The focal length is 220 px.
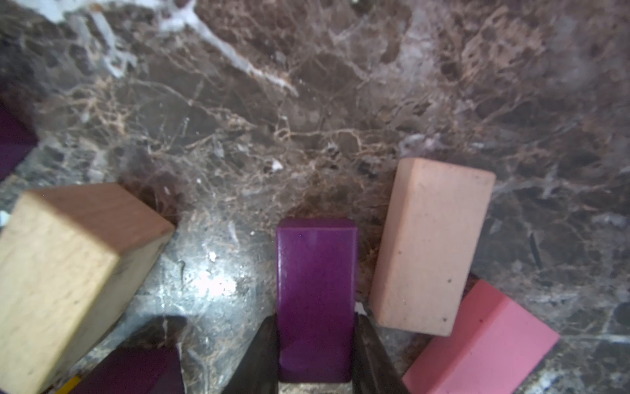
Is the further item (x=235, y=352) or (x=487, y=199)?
(x=235, y=352)

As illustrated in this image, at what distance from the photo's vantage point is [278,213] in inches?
3.56

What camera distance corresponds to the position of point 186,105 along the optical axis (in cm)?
8.3

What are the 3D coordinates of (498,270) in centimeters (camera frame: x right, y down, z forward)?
(8.1, 2.7, 9.5)

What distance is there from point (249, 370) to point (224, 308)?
0.124 feet

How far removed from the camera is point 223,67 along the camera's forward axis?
8.2 centimetres

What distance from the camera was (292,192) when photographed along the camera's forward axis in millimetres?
89

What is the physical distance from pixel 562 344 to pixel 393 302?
9.1 centimetres

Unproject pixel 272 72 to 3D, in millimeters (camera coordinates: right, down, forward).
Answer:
(-15, -45, 82)

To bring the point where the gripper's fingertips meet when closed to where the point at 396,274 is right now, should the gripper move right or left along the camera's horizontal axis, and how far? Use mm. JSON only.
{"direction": "right", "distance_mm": 30}

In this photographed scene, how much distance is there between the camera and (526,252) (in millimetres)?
94

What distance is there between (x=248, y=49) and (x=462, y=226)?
9.7cm

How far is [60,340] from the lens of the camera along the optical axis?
2.61 inches

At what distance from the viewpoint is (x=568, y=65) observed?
0.083 metres

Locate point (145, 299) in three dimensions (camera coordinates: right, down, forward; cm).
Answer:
(-7.2, 3.9, 9.5)

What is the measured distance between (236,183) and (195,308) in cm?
5.5

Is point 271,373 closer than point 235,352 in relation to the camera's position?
Yes

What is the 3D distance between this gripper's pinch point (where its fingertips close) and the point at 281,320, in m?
0.022

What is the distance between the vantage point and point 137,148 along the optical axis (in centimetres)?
8.6

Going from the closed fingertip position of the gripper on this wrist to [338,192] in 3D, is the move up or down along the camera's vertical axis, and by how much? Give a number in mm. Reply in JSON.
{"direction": "up", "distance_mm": 54}

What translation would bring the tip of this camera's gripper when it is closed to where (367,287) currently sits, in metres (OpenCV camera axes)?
(0.024, -0.016, 0.002)

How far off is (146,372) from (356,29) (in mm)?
146

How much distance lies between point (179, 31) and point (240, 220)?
0.068 meters

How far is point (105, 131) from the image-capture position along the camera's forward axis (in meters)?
0.085
